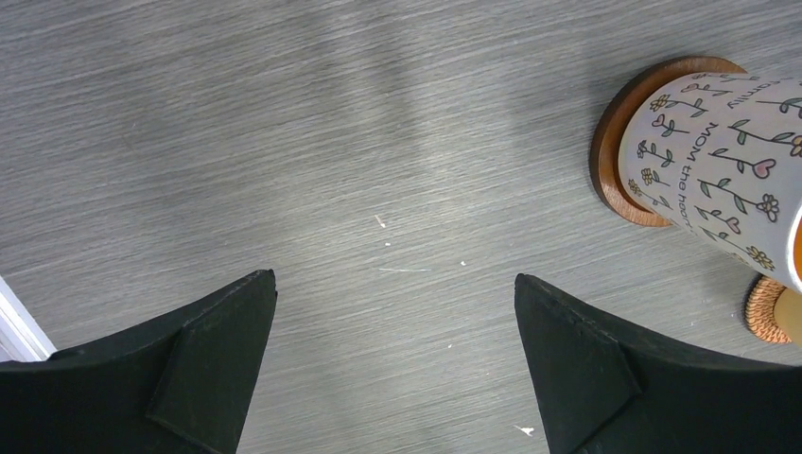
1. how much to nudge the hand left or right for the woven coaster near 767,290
Best guess: 29 centimeters to the right.
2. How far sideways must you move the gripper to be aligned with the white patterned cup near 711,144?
15 centimeters to the right.
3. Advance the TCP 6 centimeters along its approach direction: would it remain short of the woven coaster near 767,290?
yes
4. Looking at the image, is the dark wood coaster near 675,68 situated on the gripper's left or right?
Right, as far as I can tell.
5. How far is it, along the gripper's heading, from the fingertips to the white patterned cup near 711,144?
7 centimeters along the approach axis.
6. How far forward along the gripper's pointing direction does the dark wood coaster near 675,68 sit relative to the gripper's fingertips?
14 centimeters or so.
